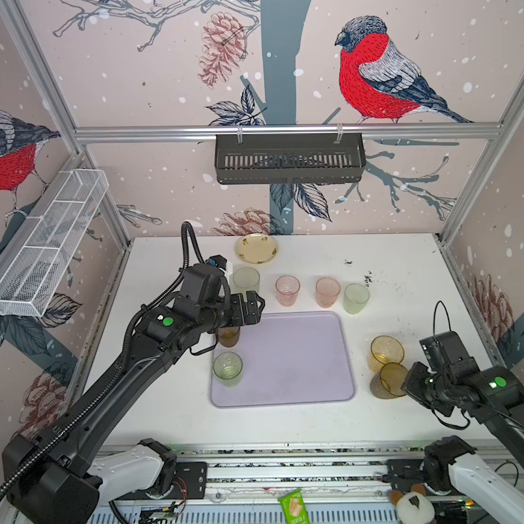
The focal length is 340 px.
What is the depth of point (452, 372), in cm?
56.4
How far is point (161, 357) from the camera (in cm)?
48.4
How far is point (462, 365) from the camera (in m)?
0.571
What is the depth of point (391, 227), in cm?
123.7
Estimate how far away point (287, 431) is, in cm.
84.5
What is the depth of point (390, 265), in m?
1.154
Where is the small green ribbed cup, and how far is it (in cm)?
(227, 365), 90.7 cm
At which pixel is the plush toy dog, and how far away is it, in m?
(416, 513), 0.680 m
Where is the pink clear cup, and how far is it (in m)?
(288, 286), 1.047 m
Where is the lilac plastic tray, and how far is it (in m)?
(303, 358), 0.937 m
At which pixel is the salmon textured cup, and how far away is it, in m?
(327, 288), 0.998 m
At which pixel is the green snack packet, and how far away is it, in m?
(294, 506), 0.701 m
